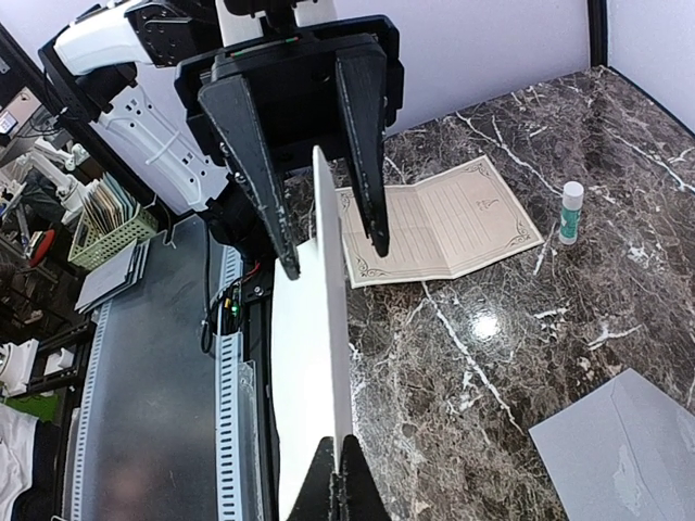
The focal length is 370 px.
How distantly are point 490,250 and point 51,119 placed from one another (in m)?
0.974

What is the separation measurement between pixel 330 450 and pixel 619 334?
0.388 m

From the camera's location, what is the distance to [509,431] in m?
0.319

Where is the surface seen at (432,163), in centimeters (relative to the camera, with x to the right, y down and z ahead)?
(15.3, -15.7, 57.0)

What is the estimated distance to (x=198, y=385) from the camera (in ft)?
1.656

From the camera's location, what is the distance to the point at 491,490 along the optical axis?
29.3 cm

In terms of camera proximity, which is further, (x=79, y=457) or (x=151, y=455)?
(x=79, y=457)

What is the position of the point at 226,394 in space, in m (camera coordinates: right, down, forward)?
(-0.153, 0.184, 0.477)

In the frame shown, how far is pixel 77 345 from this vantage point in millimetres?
703

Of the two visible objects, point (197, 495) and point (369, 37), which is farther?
point (197, 495)

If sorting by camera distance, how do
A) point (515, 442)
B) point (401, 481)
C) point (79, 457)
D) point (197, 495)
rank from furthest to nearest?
point (79, 457), point (197, 495), point (401, 481), point (515, 442)

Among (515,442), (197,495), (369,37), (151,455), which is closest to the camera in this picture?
(369,37)

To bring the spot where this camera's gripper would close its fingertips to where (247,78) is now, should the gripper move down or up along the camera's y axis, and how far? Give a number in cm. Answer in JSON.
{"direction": "up", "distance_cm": 12.4}

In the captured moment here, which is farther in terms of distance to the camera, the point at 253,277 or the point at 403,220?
the point at 253,277

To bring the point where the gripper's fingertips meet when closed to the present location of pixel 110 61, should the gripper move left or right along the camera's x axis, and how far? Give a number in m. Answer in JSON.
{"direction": "left", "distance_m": 0.218}

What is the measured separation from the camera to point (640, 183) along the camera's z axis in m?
0.393

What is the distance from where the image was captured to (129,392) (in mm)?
554

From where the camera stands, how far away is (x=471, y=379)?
1.205 ft

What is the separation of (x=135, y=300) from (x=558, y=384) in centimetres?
74.6

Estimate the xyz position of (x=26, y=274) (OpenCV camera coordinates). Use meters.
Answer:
(-2.518, 0.103, 2.291)

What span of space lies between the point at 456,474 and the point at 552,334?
179 mm

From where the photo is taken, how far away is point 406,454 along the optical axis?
34.9 centimetres

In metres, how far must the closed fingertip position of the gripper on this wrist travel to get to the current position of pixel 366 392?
0.329

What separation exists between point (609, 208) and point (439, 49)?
1.289ft

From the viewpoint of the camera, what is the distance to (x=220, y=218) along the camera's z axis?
48.6 cm

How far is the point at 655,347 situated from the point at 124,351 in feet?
2.690

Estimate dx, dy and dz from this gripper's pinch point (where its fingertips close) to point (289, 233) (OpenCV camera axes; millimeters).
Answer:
(-16, -61, 31)
